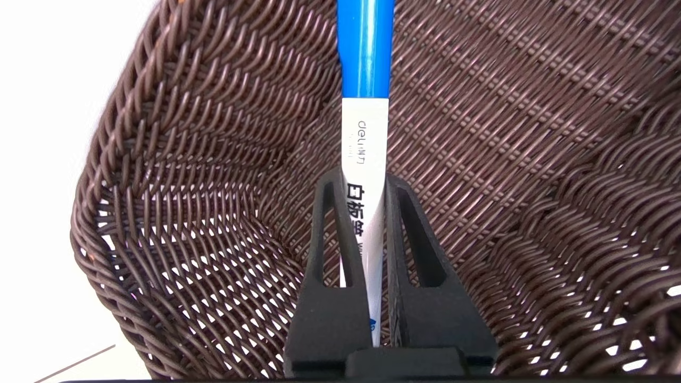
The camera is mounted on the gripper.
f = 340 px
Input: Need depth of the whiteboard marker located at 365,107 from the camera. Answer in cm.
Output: Roughly 11 centimeters from the viewpoint.
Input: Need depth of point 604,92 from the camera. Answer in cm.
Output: Roughly 15 centimeters from the viewpoint.
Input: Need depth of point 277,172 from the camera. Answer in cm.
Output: Roughly 23 centimeters from the viewpoint.
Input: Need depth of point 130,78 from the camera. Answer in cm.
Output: Roughly 14 centimeters from the viewpoint.
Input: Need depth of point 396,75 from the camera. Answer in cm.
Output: Roughly 19 centimeters from the viewpoint.
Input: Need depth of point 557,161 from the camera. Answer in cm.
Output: Roughly 16 centimeters from the viewpoint.
